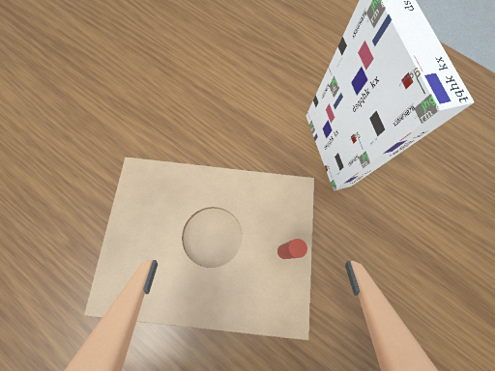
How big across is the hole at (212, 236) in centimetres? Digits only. 5
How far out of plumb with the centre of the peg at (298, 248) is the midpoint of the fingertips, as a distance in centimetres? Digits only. 3
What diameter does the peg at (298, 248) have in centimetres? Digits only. 1
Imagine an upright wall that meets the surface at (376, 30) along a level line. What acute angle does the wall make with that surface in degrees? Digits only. 0
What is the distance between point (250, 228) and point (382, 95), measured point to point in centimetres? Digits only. 13
